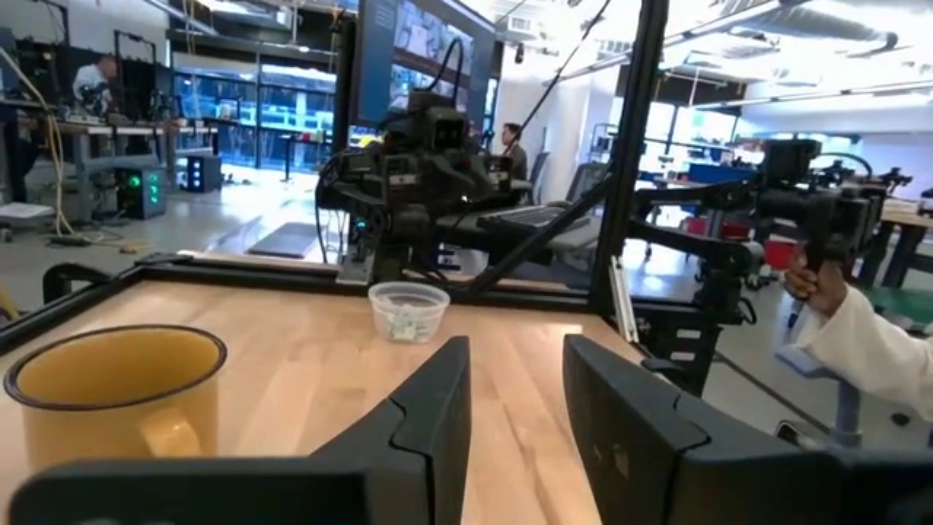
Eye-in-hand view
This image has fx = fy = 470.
What lateral and vertical jog brings the TCP onto the line toward the mug at (114, 388)?
Answer:
In the plane normal to the approach direction, the tool must move to align with the mug at (114, 388) by 0.268 meters left and 0.142 meters down.
Would a 0.096 meters advance of the TCP along its approach vector fall short of the mug at (114, 388)?
Answer:
Yes.
